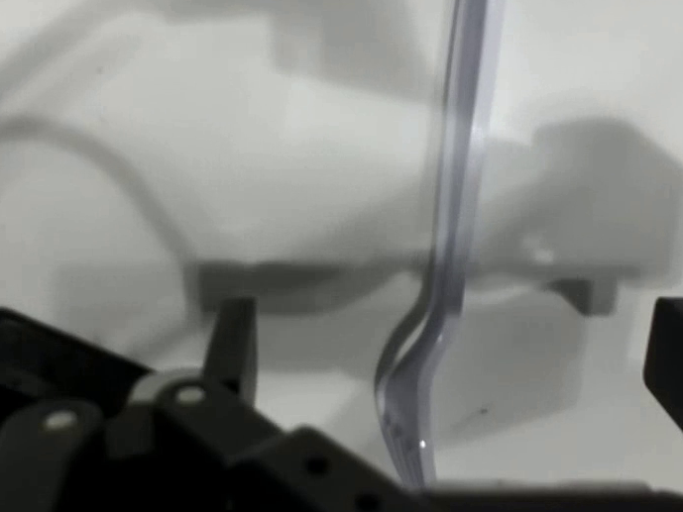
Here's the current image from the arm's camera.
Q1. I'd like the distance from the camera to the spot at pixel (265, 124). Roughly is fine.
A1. Its depth is about 17 cm.

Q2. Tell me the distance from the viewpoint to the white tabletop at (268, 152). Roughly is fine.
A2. Its depth is about 17 cm.

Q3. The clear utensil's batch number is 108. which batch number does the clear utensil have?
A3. The clear utensil's batch number is 108.

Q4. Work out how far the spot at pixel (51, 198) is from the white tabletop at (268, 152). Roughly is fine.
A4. I get 5 cm.

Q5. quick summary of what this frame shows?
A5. A clear plastic fork lies on a white surface between the dark fingers of a gripper, with grey shadows cast across the surface.

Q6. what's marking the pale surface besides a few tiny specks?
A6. Overlapping grey shadows

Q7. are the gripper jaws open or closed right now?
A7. The jaws are open, with a wide gap between them.

